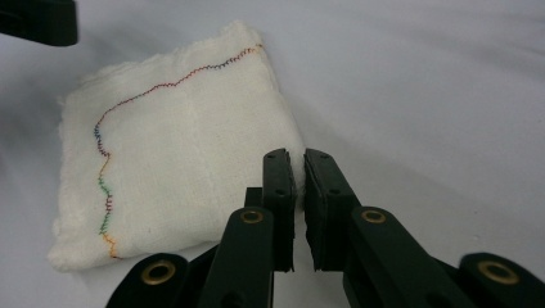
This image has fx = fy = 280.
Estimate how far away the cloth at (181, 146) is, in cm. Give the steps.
Physical span ≈ 14.3 cm
Opposite edges: (59, 190), (288, 109)
Span in pixels = √((288 − 59)² + (190 − 109)²) = 243 px
Distance from the camera = focal length × physical span ÷ span in pixels = 280 × 14.3 ÷ 243 = 16.5 cm
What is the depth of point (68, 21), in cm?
13.2
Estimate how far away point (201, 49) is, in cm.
19.8
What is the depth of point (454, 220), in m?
0.114
